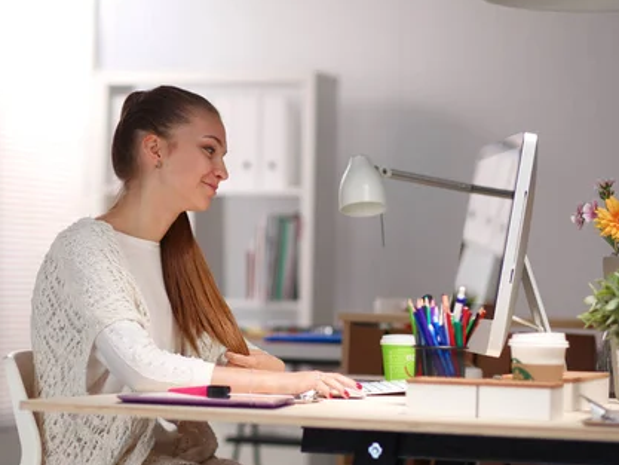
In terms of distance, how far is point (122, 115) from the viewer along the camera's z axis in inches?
103

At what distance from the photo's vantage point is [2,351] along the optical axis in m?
4.64

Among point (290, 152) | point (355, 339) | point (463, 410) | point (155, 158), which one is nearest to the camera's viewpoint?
point (463, 410)

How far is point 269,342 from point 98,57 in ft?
5.63

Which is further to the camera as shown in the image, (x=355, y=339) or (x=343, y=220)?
(x=343, y=220)

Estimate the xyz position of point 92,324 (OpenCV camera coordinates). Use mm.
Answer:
(-355, 151, 2196)

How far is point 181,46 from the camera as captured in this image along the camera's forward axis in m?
5.74

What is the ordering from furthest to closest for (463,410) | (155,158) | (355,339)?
(355,339) > (155,158) > (463,410)

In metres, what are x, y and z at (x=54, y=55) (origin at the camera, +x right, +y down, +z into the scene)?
(-0.97, -0.67, 5.10)

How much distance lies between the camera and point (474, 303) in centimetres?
225

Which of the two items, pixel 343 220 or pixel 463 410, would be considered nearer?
pixel 463 410

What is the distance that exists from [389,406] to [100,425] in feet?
1.67

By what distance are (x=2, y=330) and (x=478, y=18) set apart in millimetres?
2250

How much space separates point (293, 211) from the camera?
5.38 meters

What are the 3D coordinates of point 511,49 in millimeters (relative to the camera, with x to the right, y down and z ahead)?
(798, -723, 5378)

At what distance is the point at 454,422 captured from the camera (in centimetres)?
177

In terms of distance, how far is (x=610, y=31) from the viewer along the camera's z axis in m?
5.30

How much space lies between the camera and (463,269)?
245 cm

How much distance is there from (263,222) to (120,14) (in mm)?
1204

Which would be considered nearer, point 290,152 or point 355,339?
point 355,339

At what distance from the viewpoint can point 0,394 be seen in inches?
180

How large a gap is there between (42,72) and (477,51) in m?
1.72

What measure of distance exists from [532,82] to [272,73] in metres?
1.03
